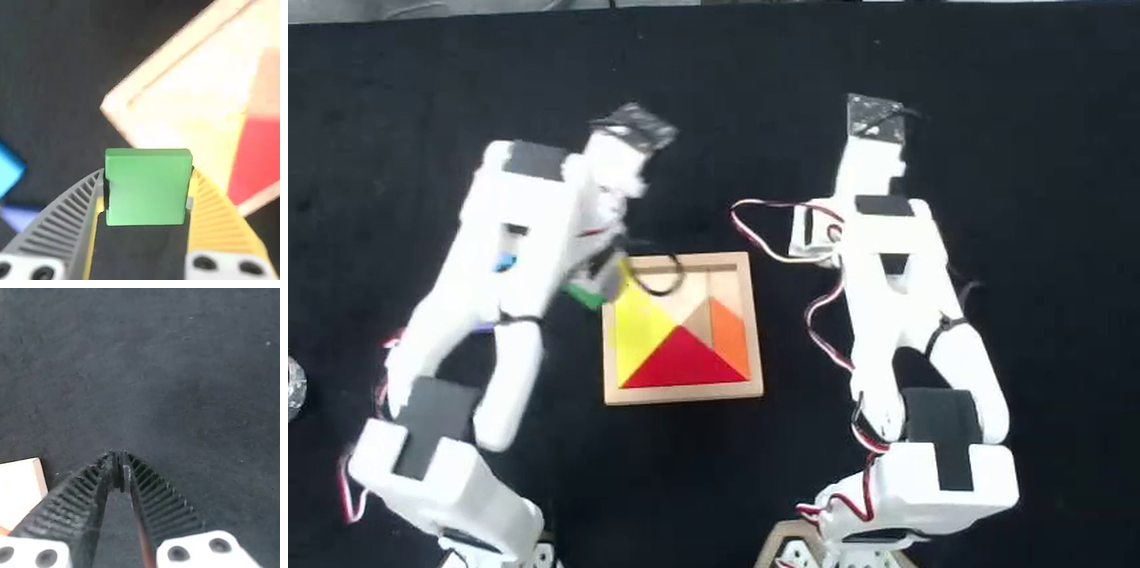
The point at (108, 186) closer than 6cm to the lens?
no

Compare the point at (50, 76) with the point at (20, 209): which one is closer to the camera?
the point at (50, 76)

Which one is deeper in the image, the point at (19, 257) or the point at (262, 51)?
the point at (262, 51)

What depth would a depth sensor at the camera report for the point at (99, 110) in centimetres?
approximately 15.9cm

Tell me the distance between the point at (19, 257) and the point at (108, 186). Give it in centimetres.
approximately 4.9cm

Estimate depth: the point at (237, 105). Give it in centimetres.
approximately 15.4cm

